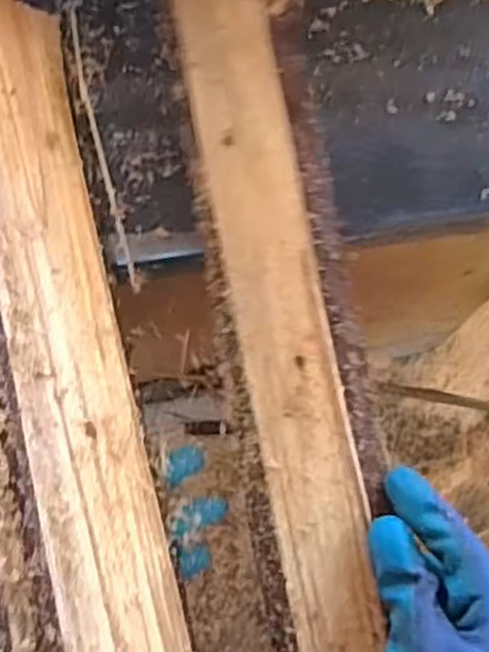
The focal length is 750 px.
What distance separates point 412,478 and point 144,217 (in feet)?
0.77

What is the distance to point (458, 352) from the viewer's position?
48.96 inches

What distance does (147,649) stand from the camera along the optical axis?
379mm

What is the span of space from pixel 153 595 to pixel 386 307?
2.401 feet

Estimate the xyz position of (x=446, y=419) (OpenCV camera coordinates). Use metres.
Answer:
(0.342, 0.158, 1.306)

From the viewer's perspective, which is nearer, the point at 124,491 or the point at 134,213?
the point at 124,491

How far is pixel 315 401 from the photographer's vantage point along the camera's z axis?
429mm

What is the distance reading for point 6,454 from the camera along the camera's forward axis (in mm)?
367

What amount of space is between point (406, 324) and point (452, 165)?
22.18 inches

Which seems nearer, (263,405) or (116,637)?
(116,637)

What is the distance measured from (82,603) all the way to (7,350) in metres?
0.13

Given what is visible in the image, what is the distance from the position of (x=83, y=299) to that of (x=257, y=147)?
0.15 metres

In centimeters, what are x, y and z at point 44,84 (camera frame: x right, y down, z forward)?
(-13.4, -16.1, 48.5)

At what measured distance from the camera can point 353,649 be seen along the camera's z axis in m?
0.40

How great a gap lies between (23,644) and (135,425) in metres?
0.13

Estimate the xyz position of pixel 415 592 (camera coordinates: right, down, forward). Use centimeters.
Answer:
(8.3, 13.0, 37.7)

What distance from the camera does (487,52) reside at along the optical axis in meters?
0.53

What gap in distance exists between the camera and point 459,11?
53.9cm

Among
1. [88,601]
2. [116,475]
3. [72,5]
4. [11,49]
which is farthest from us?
[72,5]

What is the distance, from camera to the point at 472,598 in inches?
14.70

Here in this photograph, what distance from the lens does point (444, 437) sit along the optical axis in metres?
1.28

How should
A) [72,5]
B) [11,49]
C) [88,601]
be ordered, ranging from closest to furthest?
[88,601] < [11,49] < [72,5]

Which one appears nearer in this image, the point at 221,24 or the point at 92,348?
the point at 92,348
